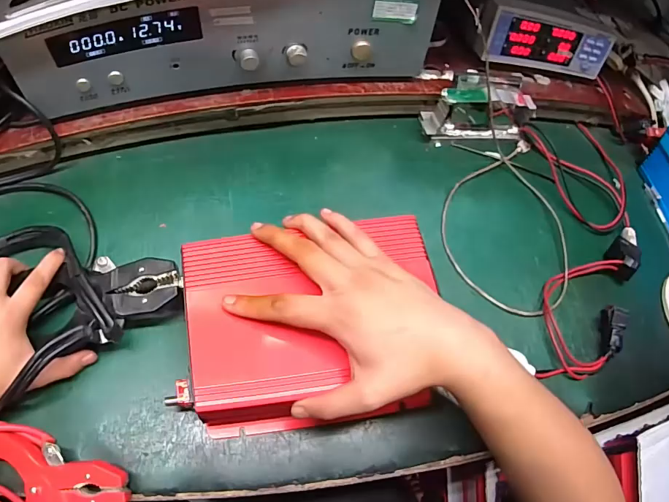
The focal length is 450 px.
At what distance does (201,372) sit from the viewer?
12.06 inches

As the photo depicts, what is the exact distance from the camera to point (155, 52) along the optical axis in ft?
1.25

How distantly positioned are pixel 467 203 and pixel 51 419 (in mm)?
480

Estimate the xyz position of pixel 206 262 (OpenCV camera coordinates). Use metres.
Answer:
(-0.102, 0.009, 0.348)

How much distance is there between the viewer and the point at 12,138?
1.293ft

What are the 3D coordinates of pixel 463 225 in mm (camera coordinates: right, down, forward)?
(142, -29, 475)

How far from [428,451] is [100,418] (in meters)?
0.30

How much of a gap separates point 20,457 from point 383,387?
304 millimetres

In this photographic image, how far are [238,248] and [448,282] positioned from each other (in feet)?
0.71

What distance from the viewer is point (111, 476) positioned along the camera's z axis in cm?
28.8

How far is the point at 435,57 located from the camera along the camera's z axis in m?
0.53

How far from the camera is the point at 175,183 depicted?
458mm

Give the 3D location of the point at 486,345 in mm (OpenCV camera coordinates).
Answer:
(109, 61, 296)

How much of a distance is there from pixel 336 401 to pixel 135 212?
0.29 m

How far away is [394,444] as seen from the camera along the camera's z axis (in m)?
0.37

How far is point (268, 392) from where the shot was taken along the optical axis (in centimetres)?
30.7

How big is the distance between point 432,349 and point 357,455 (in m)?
0.13

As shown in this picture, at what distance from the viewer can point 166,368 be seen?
368 millimetres
